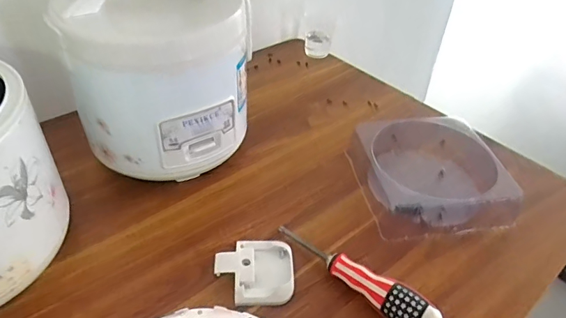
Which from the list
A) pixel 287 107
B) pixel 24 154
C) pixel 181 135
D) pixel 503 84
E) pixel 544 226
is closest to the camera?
pixel 24 154

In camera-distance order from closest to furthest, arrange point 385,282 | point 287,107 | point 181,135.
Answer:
point 385,282, point 181,135, point 287,107

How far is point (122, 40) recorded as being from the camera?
0.435m

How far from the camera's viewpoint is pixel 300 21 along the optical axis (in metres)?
0.881

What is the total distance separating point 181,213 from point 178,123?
106 mm

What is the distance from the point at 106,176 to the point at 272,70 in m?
0.380

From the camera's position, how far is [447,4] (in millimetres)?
1313

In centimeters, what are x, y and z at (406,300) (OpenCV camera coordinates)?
(11.2, 12.8, 38.4)

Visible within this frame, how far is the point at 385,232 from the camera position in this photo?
0.492 meters

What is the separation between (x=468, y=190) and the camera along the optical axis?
1.829ft

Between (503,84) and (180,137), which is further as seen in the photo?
(503,84)

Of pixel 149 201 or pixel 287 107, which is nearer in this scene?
pixel 149 201

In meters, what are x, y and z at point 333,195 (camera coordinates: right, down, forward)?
(0.064, 0.046, 0.537)

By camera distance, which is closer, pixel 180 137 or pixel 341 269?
pixel 341 269

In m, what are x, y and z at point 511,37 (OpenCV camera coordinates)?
(0.773, -0.412, 1.441)

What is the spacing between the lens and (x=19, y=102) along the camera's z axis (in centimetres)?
35.2

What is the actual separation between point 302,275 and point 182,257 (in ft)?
0.417

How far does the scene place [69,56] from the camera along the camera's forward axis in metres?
0.425

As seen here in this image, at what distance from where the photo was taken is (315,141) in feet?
2.038

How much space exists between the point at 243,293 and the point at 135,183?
0.672 ft

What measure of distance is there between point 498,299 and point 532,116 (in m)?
1.152

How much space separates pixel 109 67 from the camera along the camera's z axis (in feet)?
1.434

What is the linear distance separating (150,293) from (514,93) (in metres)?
1.404
